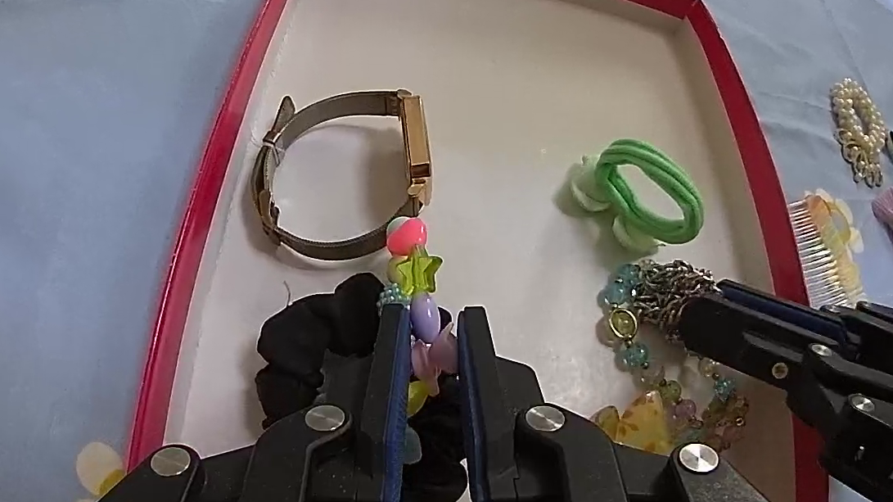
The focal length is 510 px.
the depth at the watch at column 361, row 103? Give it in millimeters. ~173 mm
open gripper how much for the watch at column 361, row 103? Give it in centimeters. ~5.8 cm
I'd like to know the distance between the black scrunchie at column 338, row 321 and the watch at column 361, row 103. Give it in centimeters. ~7.9 cm
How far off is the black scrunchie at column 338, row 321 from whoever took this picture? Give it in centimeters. ~12.6 cm
